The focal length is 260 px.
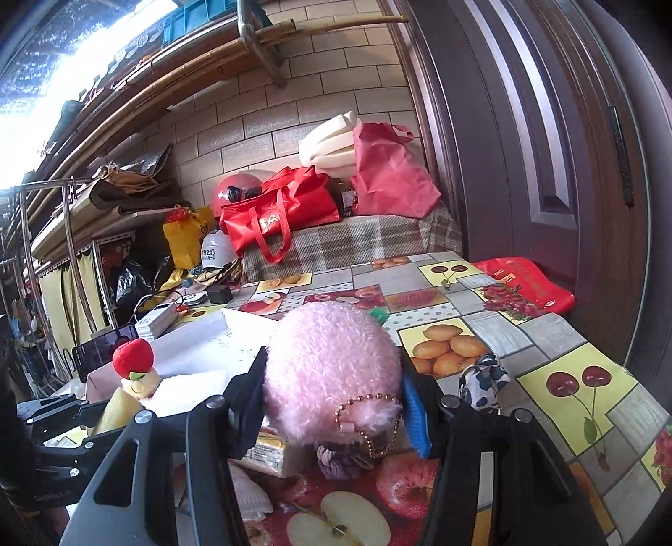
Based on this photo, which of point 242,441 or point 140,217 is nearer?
point 242,441

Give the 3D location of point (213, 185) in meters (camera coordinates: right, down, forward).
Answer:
(-0.601, -0.499, 1.139)

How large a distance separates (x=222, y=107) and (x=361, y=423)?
1.45 m

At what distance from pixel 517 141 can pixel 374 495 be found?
89.0cm

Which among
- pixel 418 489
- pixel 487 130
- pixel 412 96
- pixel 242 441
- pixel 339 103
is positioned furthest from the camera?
pixel 339 103

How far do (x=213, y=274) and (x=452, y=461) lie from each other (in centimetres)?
104.6

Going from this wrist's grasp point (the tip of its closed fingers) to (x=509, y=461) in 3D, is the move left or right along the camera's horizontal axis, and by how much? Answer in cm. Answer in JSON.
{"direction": "right", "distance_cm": 5.0}

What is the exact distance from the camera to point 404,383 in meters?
0.10

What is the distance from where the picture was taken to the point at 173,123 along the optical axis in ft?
3.40

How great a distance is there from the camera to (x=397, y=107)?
3.156 ft

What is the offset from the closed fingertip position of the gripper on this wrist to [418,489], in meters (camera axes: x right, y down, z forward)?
(0.060, 0.109, 0.006)

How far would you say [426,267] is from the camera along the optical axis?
586 mm

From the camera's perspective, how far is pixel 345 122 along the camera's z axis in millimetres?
747

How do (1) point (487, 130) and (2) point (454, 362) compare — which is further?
(1) point (487, 130)

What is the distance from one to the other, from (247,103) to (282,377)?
53.81 inches

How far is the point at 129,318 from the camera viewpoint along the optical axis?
3.302 ft

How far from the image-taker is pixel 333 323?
10.9 centimetres

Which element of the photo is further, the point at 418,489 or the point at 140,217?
the point at 140,217

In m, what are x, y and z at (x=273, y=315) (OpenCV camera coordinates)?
(-0.120, 0.061, 0.516)

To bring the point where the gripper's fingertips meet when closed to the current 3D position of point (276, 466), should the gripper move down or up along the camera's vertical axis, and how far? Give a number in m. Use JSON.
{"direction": "down", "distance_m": 0.086}

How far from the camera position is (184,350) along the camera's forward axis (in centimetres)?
40.1

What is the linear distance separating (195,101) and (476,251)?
153.0 centimetres

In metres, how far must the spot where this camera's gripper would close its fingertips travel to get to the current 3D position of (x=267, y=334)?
0.28

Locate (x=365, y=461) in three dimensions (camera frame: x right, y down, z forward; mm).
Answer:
(22, 120, 146)

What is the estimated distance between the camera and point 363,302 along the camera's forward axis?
484 mm

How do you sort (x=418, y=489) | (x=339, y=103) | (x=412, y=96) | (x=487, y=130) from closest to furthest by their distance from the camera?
(x=418, y=489), (x=487, y=130), (x=412, y=96), (x=339, y=103)

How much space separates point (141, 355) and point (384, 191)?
0.74 m
